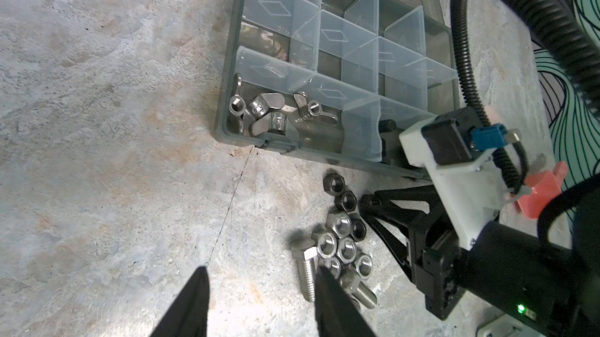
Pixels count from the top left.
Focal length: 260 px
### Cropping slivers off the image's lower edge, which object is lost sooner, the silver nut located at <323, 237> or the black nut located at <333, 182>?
the silver nut

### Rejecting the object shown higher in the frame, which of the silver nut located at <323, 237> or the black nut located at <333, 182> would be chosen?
the silver nut

